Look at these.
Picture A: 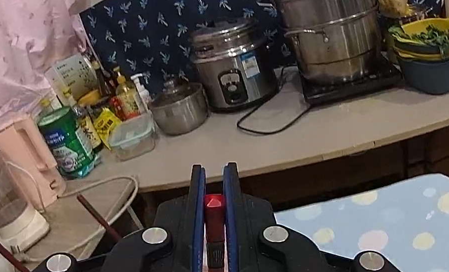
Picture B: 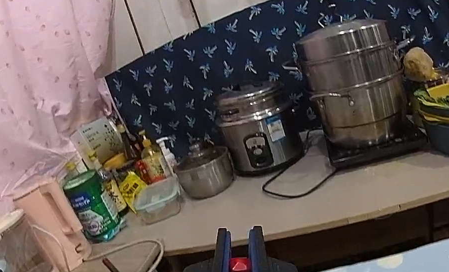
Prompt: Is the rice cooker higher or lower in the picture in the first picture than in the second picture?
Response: Higher

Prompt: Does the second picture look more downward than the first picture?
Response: No

